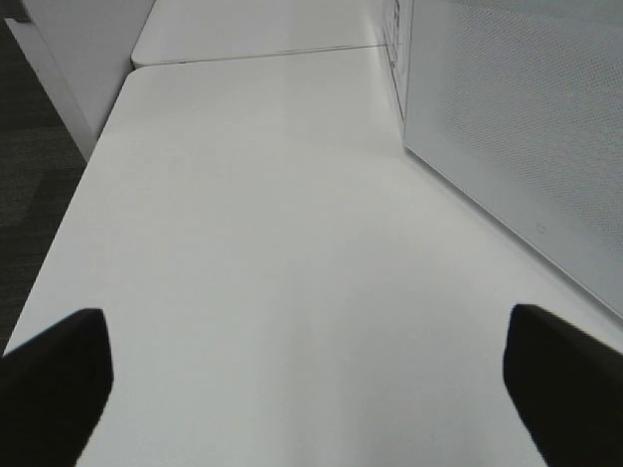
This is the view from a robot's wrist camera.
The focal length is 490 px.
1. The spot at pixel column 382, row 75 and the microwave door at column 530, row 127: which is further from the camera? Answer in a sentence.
Measured from the camera, the farther of the spot at pixel column 382, row 75 and the microwave door at column 530, row 127 is the spot at pixel column 382, row 75.
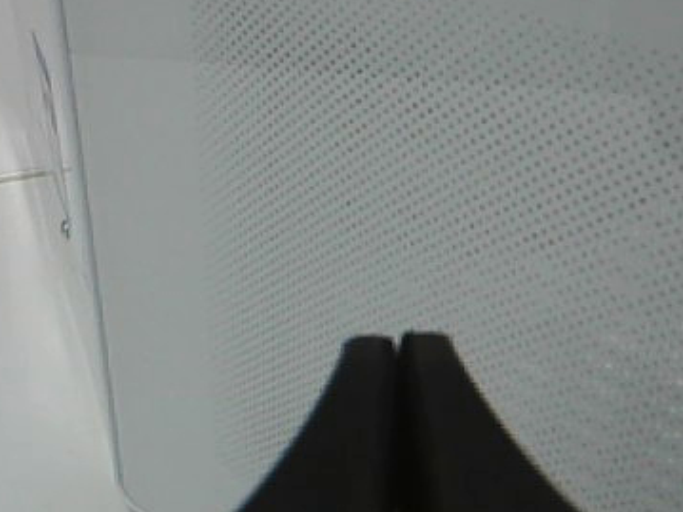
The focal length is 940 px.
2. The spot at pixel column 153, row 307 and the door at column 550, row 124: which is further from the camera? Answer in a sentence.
Measured from the camera, the farther of the spot at pixel column 153, row 307 and the door at column 550, row 124 is the spot at pixel column 153, row 307.
